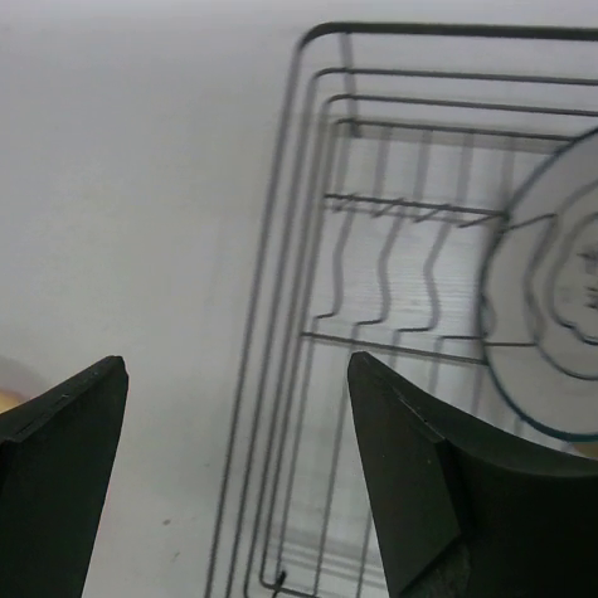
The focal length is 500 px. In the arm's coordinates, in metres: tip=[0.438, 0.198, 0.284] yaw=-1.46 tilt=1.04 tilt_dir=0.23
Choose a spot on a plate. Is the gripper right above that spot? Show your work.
Plate: at (597, 307)
Going straight down, the gripper lands at: (318, 370)
Error right in the picture ≈ 0.166 m
Error up in the picture ≈ 0.031 m
Picture right, in the arm's axes = (cos(yaw), sin(yaw)) = (cos(-1.46), sin(-1.46)) = (0.111, -0.994)
Picture up, in the arm's axes = (-sin(yaw), cos(yaw)) = (0.994, 0.111)
Move = error right × picture right + error up × picture up = 0.166 × (0.111, -0.994) + 0.031 × (0.994, 0.111) = (0.049, -0.162) m
New position = tip + move = (0.438, 0.198) + (0.049, -0.162) = (0.487, 0.036) m
Length of the move = √(0.049² + (-0.162)²) = 0.169 m
Lined up (within 0.02 m)? 0.169 ≥ 0.02, so no
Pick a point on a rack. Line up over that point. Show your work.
Rack: at (416, 126)
Going straight down, the gripper lands at: (318, 370)
Error right in the picture ≈ 0.086 m
Error up in the picture ≈ 0.190 m
Picture right, in the arm's axes = (cos(yaw), sin(yaw)) = (cos(-1.46), sin(-1.46)) = (0.111, -0.994)
Picture up, in the arm's axes = (-sin(yaw), cos(yaw)) = (0.994, 0.111)
Move = error right × picture right + error up × picture up = 0.086 × (0.111, -0.994) + 0.190 × (0.994, 0.111) = (0.198, -0.064) m
New position = tip + move = (0.438, 0.198) + (0.198, -0.064) = (0.636, 0.134) m
Length of the move = √(0.198² + (-0.064)²) = 0.208 m
Lined up already (within 0.02 m)? 0.208 ≥ 0.02, so no
